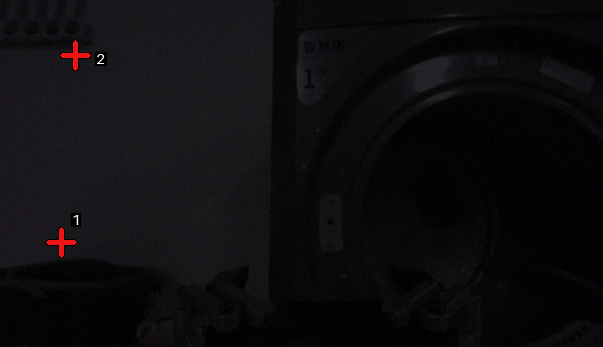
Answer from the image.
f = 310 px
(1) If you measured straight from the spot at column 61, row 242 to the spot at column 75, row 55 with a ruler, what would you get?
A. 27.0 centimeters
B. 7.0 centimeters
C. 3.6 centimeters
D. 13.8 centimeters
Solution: A. 27.0 centimeters
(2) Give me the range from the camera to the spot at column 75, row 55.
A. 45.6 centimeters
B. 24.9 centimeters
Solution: A. 45.6 centimeters
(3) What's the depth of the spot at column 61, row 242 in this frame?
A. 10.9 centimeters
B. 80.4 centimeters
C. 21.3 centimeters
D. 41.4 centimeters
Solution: D. 41.4 centimeters
